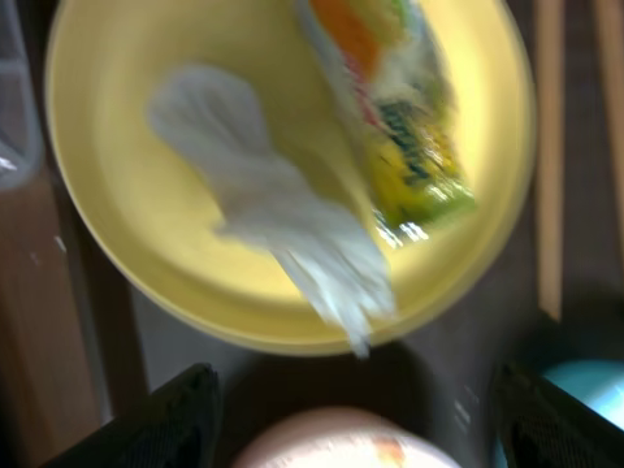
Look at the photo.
Distance of the surface at (354, 209) from the lens?
1) 9.0 centimeters
2) 4.4 centimeters
3) 18.5 centimeters
4) 38.0 centimeters
-> 3
Distance of the surface at (538, 55) from the lens?
1) 2.6 centimeters
2) 19.7 centimeters
3) 5.1 centimeters
4) 10.0 centimeters
-> 2
Distance of the surface at (185, 111) from the lens?
1) 16.6 centimeters
2) 27.1 centimeters
-> 1
Distance of the surface at (524, 345) from the lens?
1) 30.2 centimeters
2) 44.6 centimeters
3) 20.5 centimeters
-> 3
Distance of the surface at (365, 378) from the lens?
1) 19.4 centimeters
2) 42.1 centimeters
-> 1
Distance of the surface at (43, 94) from the lens?
1) 16.3 centimeters
2) 25.9 centimeters
-> 1
